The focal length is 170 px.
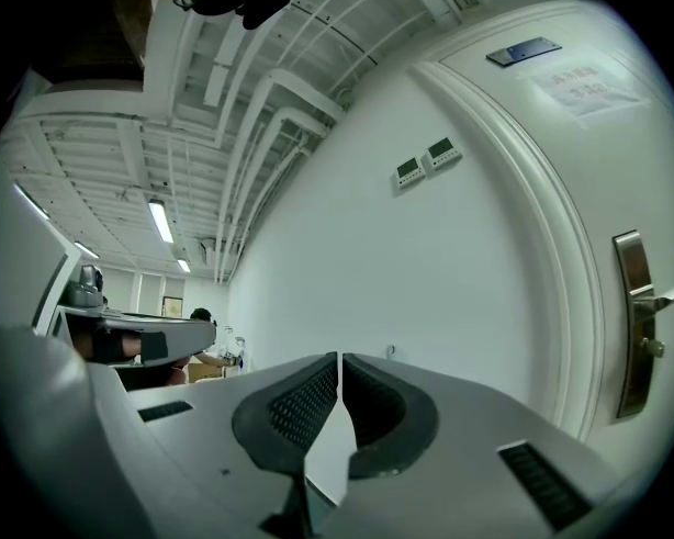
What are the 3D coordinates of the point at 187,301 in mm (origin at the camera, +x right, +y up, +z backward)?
(-4635, -988, -4068)

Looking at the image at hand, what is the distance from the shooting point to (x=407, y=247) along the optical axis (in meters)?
0.440

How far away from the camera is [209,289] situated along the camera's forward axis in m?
4.421

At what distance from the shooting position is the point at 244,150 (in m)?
1.110

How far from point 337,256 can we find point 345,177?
39.4cm

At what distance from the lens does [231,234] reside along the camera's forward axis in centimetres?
218.2

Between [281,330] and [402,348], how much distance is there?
817 millimetres

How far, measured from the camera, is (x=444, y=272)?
0.355m

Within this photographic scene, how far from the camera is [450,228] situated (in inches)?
13.95

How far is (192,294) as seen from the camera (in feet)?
13.746

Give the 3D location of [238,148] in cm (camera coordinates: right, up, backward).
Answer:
(-75.5, 92.8, -99.8)

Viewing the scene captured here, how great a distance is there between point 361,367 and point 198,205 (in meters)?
2.979

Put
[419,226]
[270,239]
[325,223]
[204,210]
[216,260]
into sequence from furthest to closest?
[216,260], [204,210], [270,239], [325,223], [419,226]

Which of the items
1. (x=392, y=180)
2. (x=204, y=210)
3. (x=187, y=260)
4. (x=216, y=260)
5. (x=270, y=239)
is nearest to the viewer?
(x=392, y=180)

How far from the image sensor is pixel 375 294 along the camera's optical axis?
0.498 m

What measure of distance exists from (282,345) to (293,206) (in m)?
0.971

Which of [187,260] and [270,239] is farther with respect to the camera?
[187,260]

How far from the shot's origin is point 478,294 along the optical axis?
0.950 feet

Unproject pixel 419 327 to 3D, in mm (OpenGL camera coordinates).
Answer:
(206, -145, -375)

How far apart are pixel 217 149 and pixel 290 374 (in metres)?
2.121

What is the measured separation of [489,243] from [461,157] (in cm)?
25.4

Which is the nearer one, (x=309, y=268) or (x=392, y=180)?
(x=392, y=180)

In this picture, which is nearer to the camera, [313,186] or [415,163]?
[415,163]
